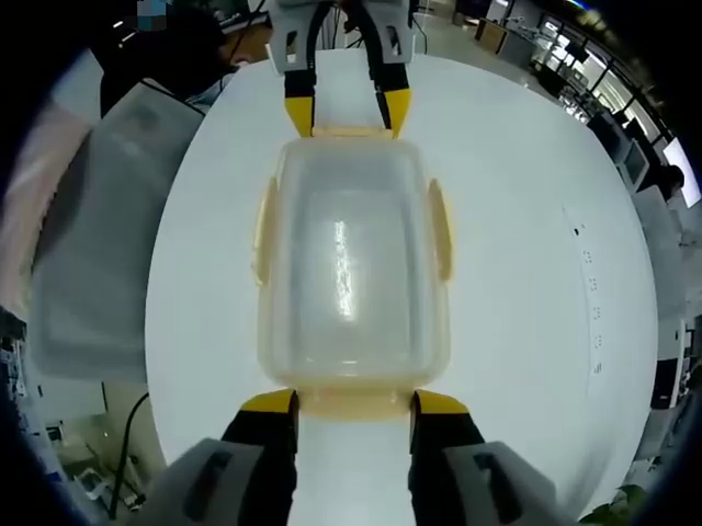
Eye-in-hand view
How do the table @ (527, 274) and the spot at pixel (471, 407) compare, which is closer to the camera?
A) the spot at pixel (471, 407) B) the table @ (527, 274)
A
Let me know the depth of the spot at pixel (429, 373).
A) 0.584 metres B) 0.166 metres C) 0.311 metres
B
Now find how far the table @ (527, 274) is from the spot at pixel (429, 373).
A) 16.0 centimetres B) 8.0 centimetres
A
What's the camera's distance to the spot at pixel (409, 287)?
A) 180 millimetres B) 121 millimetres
A
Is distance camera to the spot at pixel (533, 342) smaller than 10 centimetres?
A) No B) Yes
A
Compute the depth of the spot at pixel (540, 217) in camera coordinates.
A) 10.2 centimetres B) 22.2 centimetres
B
